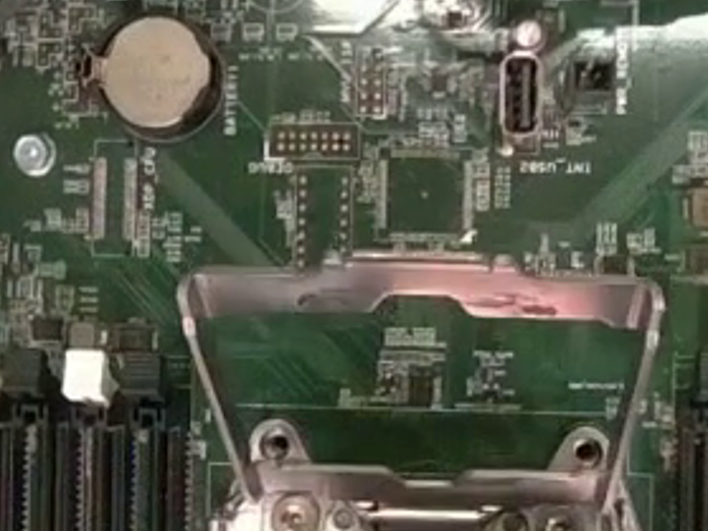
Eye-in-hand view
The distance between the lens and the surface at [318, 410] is 18.2 cm.
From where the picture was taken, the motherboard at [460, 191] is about 18.2 cm away.
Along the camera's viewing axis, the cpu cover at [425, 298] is 18.1 cm out.
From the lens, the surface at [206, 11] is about 19.1 cm away.
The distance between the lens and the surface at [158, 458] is 18.2 cm.
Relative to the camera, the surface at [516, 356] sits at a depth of 17.8 cm.
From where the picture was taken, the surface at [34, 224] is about 19.0 cm away.
